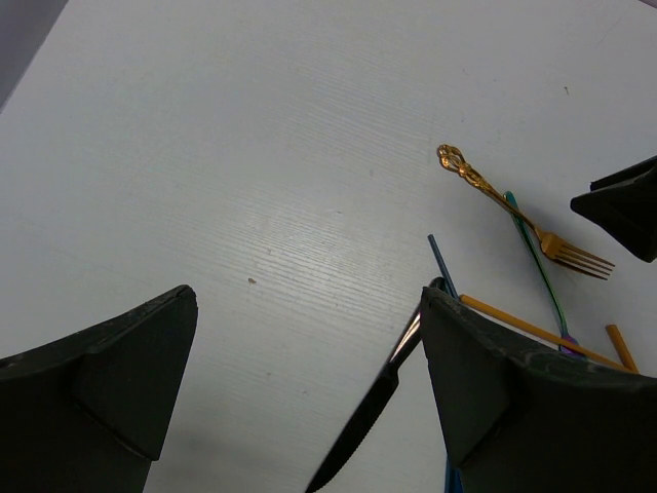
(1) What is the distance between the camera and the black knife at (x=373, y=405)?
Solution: Along the camera's viewing axis, the black knife at (x=373, y=405) is 0.345 m out.
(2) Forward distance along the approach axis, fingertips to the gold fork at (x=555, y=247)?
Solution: Measured along the approach axis, the fingertips are short of the gold fork at (x=555, y=247) by 0.178 m.
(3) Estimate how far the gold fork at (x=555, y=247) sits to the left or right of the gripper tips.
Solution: The horizontal offset in the image from the tool tip to the gold fork at (x=555, y=247) is 0.241 m right.
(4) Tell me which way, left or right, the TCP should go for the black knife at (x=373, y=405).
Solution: For alignment with the black knife at (x=373, y=405), the direction of travel is right.
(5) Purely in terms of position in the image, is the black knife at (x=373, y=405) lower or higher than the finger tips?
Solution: The black knife at (x=373, y=405) is lower in the image.
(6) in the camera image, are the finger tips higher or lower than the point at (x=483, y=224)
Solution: The finger tips are lower in the camera image.
